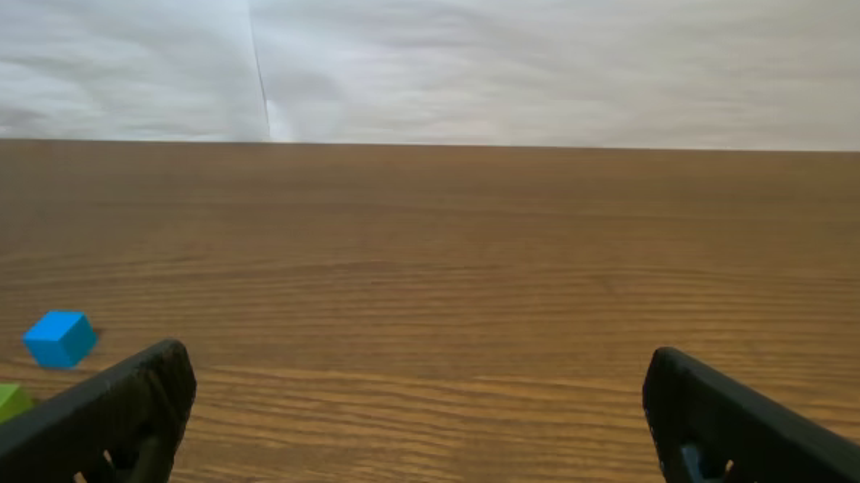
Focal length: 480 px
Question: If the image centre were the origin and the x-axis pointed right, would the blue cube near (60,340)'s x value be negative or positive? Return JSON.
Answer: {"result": "negative"}

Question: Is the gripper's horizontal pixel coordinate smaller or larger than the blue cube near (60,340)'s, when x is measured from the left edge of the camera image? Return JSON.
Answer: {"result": "larger"}

